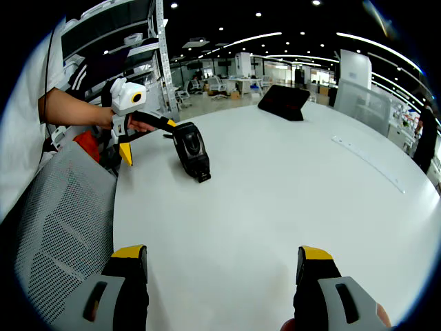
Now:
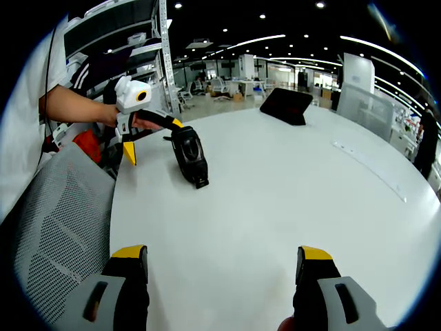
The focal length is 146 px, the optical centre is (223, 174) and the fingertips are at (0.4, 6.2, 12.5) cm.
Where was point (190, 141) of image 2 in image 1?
[192, 135]
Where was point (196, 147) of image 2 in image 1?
[198, 141]
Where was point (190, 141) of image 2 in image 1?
[192, 136]
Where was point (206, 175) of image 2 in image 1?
[208, 169]
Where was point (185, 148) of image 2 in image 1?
[187, 143]
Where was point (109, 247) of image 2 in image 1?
[112, 245]
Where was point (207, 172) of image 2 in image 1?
[209, 167]
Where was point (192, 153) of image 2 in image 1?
[194, 147]
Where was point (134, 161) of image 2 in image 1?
[130, 162]
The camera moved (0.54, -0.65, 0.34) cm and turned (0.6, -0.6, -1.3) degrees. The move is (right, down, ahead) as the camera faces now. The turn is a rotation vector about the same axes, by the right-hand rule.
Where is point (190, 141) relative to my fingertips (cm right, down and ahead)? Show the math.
In image 1: (192, 135)
Lens distortion: small
With the camera's turn undone = (192, 135) rotated by (-0.6, 0.6, 1.3) degrees = (195, 136)
Parallax in x = 195 - 190 = 5 px, too small to triangulate
Depth ≈ 23.6 cm
Right of the camera ≈ -5.5 cm
Down from the camera ≈ -5.6 cm
Offset = (right, down, depth) - fingertips = (-5.5, -5.6, 23.6) - (0.4, 6.2, 12.5) = (-5.9, -11.8, 11.1) cm
Is that point where the fingertips would close? no
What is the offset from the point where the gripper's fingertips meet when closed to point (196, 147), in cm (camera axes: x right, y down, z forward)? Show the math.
In image 1: (198, 141)
Lens distortion: small
With the camera's turn undone = (198, 141) rotated by (-0.6, 0.6, 1.3) degrees = (200, 142)
Parallax in y = 142 - 147 = -5 px, too small to triangulate
Depth ≈ 24.0 cm
Right of the camera ≈ -4.4 cm
Down from the camera ≈ -4.6 cm
Offset = (right, down, depth) - fingertips = (-4.4, -4.6, 24.0) - (0.4, 6.2, 12.5) = (-4.8, -10.8, 11.5) cm
Is that point where the fingertips would close? no
